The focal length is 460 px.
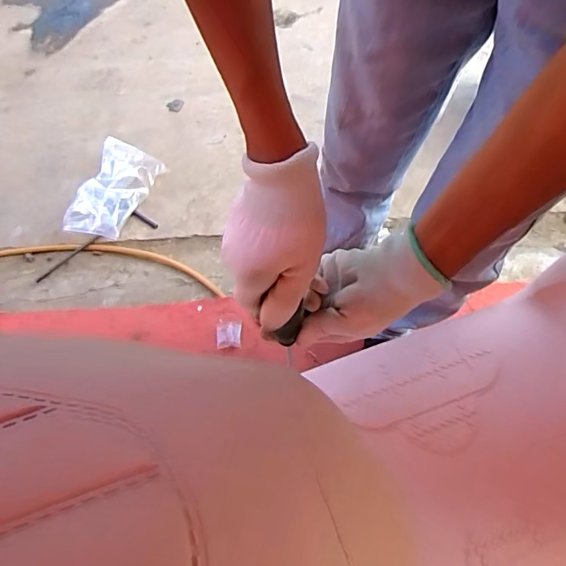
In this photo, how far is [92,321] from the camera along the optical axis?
1047mm

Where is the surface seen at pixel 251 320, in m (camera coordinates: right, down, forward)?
(-0.066, 0.079, 0.957)

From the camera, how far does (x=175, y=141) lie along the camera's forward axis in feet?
4.48

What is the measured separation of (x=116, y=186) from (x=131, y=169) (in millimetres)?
65

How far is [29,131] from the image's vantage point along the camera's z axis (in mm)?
1449

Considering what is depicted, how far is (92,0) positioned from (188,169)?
1085 mm

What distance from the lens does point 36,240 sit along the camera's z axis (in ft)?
4.04

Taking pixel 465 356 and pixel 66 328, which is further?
pixel 66 328

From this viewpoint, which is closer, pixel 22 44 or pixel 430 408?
pixel 430 408

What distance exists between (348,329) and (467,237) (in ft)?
0.37

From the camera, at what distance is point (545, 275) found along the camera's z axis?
59.2 cm

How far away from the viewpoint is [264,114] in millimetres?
270

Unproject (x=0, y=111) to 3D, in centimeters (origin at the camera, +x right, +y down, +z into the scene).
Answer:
(-92.8, -56.4, 149.4)

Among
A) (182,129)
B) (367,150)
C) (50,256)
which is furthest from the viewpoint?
(182,129)

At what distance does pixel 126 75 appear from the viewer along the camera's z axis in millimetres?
1541

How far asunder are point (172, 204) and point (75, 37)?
3.160 feet

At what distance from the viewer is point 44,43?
65.31 inches

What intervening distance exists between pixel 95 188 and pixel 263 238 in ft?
3.49

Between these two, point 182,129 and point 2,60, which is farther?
point 2,60

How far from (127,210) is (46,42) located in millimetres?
954

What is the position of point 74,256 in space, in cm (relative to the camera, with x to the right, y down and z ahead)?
(-54.3, -7.0, 118.7)

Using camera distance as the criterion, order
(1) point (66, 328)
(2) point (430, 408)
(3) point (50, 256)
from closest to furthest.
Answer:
1. (2) point (430, 408)
2. (1) point (66, 328)
3. (3) point (50, 256)

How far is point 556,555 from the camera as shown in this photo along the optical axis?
0.44 m
